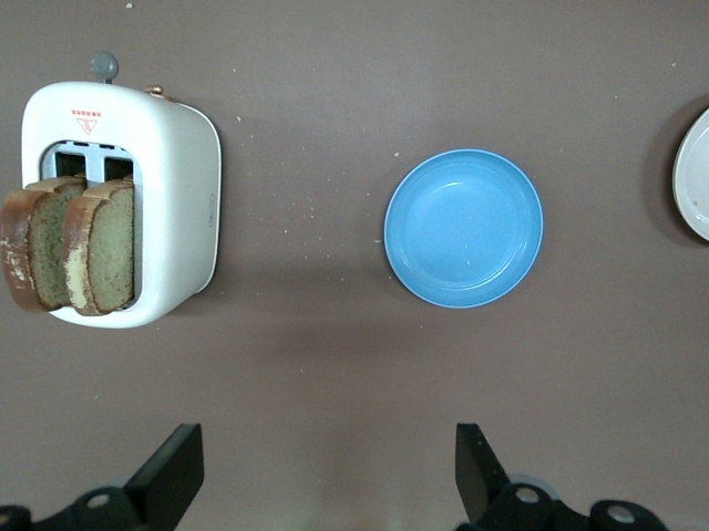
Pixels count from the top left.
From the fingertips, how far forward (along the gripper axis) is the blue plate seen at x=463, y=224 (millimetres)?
391 millimetres
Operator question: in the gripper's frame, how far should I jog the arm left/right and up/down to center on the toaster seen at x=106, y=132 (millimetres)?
Left: 205 millimetres / up: 162 millimetres
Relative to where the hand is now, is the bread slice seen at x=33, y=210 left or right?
Left
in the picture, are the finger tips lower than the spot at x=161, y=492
No
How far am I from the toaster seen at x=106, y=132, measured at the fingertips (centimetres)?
33.8 centimetres
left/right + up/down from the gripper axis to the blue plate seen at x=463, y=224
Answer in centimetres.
Right: 14.4 centimetres / up: 8.7 centimetres
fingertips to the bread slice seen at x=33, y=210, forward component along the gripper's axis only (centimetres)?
16.2 centimetres
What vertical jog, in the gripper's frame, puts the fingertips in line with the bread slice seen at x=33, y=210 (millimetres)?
Up: 93 millimetres
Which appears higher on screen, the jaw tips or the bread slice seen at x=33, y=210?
The bread slice seen at x=33, y=210
